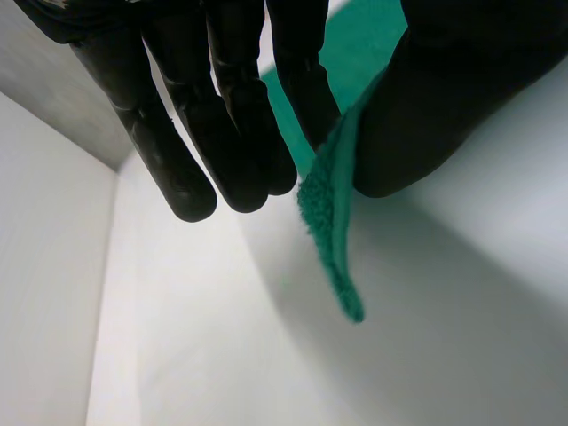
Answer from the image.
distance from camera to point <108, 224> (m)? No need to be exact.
about 0.58 meters
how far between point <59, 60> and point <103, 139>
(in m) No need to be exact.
about 0.14 meters
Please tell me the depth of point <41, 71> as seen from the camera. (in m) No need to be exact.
about 0.57 meters
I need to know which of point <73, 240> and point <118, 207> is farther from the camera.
point <118, 207>
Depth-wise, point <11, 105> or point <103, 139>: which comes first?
point <11, 105>
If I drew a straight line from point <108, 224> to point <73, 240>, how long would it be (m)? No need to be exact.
about 0.08 meters
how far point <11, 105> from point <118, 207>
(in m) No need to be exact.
about 0.23 meters
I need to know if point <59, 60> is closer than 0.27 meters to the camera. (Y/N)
N
